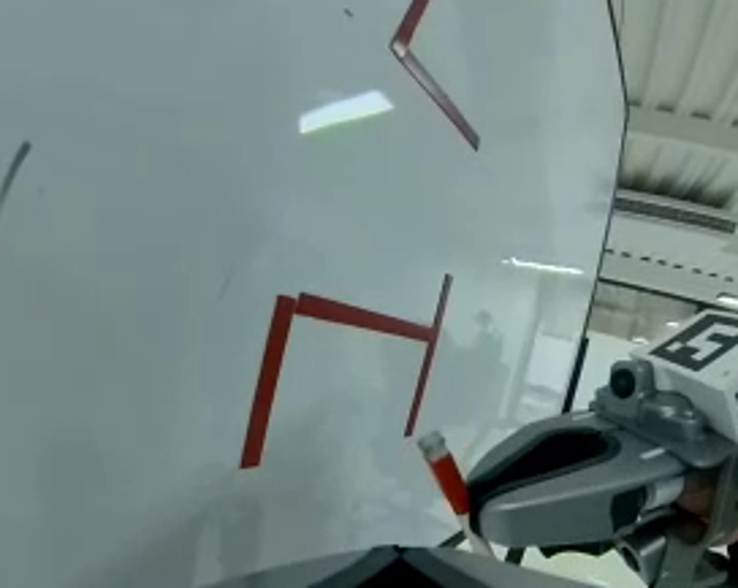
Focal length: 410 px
How far would I have to move to get from the spot at (313,296) to the spot at (600,348) in a straight line (millimetres)?
Approximately 5151mm
What's the spatial distance between the spot at (218,334) and the spot at (175,77) (millimetres)?
Approximately 93mm
Need the closer of the spot at (218,334) and the spot at (451,82) to the camera.
The spot at (218,334)
How far off is the spot at (600,348) from whoever took this picture (millimetres)?
Approximately 4459mm
The spot at (370,188) further away than the spot at (175,77)?
Yep
Is the spot at (71,134) out past 40mm from the camera?
Yep
Report the point-to-point distance between the spot at (451,82) and the spot at (370,188). (in millimetres)
Approximately 107mm
how far away is the spot at (313,296) from the camera in this shot
(in millimetres)
Approximately 192mm
